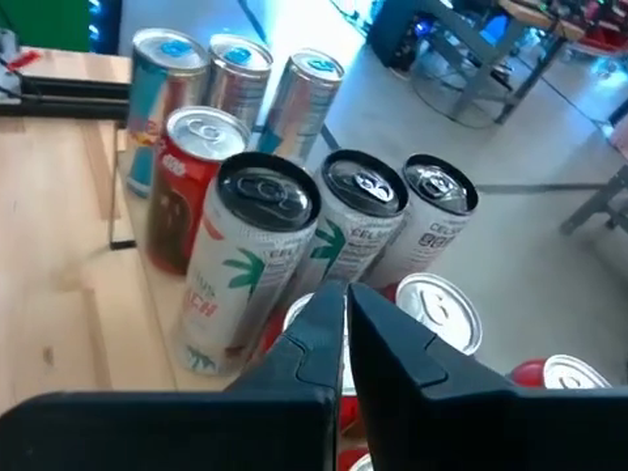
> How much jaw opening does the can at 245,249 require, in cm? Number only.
5.3
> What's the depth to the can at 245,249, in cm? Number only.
20.0
